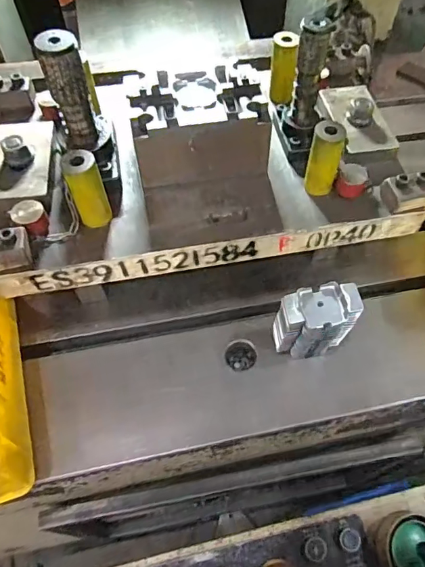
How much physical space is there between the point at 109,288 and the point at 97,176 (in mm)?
185

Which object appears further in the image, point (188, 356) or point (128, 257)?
point (188, 356)

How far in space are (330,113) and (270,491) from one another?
3.549 feet

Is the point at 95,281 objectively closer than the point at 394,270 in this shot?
Yes

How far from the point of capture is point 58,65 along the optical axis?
0.528 metres

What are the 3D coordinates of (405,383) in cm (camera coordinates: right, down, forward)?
(27.3, 14.2, 61.2)

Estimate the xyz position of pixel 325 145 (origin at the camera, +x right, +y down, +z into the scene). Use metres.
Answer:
(0.145, -0.176, 0.566)

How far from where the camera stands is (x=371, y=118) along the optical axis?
26.58 inches

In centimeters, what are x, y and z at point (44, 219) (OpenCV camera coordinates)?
(-21.2, -8.1, 58.9)

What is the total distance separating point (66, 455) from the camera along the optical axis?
0.575 m

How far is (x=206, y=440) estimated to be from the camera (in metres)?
0.601

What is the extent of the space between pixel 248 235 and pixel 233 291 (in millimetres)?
141

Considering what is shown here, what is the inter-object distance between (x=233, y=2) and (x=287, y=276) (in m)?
0.937

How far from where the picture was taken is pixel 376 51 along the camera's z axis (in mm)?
1037

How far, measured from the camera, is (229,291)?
70.9cm

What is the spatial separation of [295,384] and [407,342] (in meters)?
0.183

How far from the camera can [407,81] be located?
99.8 centimetres

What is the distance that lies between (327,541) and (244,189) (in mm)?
504

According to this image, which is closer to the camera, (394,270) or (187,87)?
(187,87)

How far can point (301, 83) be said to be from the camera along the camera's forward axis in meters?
0.612

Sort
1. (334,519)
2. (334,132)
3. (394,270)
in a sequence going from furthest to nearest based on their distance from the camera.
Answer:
(394,270) > (334,519) > (334,132)

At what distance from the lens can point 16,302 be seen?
0.688 metres

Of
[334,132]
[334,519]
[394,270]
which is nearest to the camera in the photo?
[334,132]
